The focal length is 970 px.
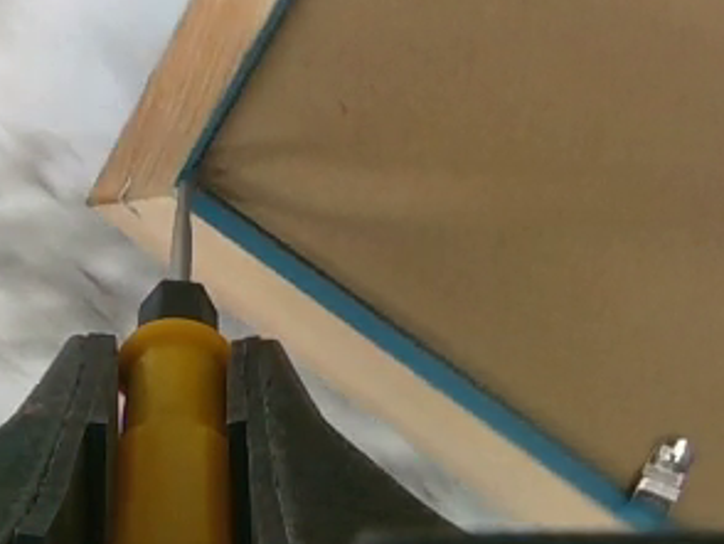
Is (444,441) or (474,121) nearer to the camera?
(474,121)

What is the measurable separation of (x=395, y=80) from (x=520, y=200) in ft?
0.112

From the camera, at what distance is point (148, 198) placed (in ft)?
0.689

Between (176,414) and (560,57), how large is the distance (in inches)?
4.25

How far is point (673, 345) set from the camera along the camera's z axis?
199 mm

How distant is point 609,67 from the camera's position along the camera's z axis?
18.3cm

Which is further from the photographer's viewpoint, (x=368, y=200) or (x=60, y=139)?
(x=60, y=139)

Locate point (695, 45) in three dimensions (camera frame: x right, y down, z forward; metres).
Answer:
(0.058, -0.040, 0.179)

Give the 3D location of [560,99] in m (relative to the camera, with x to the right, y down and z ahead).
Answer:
(0.037, -0.032, 0.187)

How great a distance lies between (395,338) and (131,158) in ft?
0.228

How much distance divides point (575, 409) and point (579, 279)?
2.8 cm

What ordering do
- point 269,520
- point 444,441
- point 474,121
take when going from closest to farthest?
point 269,520
point 474,121
point 444,441

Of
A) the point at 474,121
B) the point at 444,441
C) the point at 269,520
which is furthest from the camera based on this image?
the point at 444,441

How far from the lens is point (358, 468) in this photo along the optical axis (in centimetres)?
9.3

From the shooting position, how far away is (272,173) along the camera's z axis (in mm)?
202

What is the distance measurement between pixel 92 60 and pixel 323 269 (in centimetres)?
7.1

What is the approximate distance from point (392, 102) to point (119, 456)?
0.361 ft

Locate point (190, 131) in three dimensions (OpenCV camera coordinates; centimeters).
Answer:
(-3.6, -3.0, 20.2)

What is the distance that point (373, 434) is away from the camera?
0.229 metres

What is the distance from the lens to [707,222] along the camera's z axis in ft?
0.622

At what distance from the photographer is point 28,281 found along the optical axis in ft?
0.789

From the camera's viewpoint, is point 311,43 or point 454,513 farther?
point 454,513

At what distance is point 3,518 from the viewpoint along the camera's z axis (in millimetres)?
76
